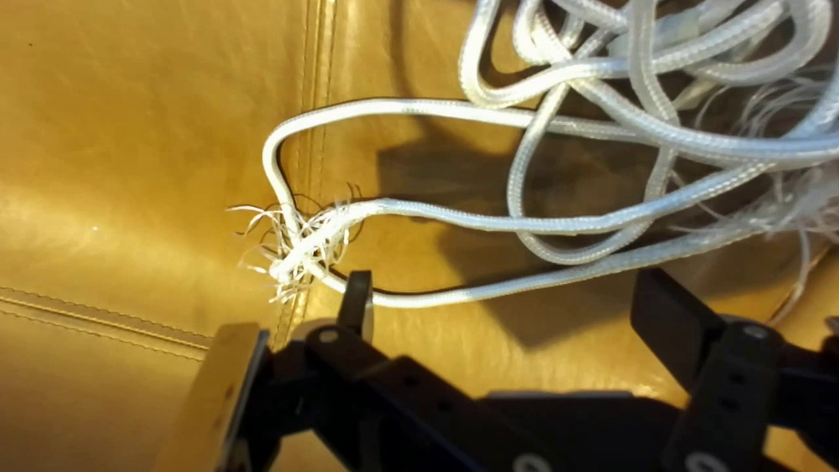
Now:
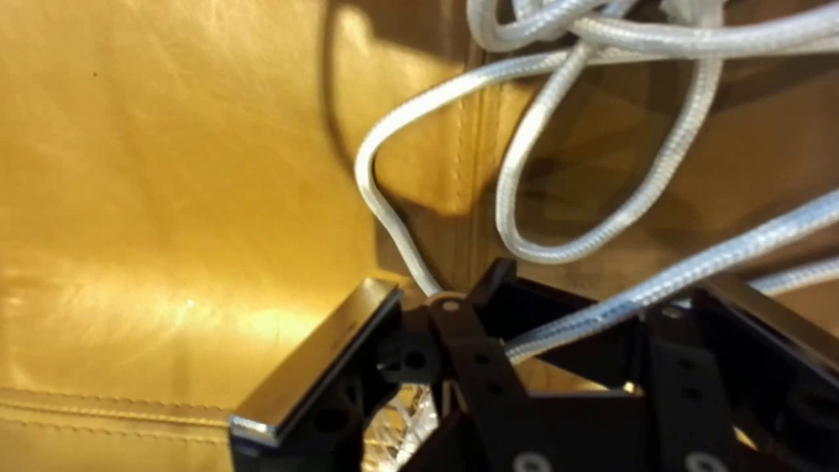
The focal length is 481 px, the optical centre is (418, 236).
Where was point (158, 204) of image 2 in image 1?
[75, 149]
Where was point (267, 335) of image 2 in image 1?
[154, 263]
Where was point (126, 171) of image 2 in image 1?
[51, 119]
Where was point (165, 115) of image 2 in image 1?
[84, 83]
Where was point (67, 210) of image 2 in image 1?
[1, 141]
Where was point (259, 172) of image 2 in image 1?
[155, 139]
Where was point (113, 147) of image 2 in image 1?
[41, 100]
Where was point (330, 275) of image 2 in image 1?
[206, 224]
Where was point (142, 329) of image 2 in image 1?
[54, 243]
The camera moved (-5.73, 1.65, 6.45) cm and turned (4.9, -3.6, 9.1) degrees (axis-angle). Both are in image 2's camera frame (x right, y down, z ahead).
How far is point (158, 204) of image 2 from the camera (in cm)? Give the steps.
Match in image 1: (75, 149)
Lens distortion: small
Corrected for the turn = (75, 149) rotated by (-4.9, 3.6, -9.1) degrees = (115, 244)
Disparity in x = 115 - 158 = -43 px
Pixels from centre = 115 - 418 = -303 px
Depth = (focal length * move right - pixels from centre * move ahead) / disparity = (481 * (-5.73) - (-303) * 6.45) / (-43) = (-2756.13 - (-1954.35)) / (-43) = -801.78 / (-43) = 18.6 cm
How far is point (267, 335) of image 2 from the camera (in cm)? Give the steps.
Match in image 1: (154, 263)
Lens distortion: small
Corrected for the turn = (154, 263) rotated by (-4.9, 3.6, -9.1) degrees = (200, 341)
Disparity in x = 200 - 267 = -67 px
Pixels from centre = 200 - 418 = -218 px
Depth = (focal length * move right - pixels from centre * move ahead) / disparity = (481 * (-5.73) - (-218) * 6.45) / (-67) = (-2756.13 - (-1406.1)) / (-67) = -1350.03 / (-67) = 20.1 cm
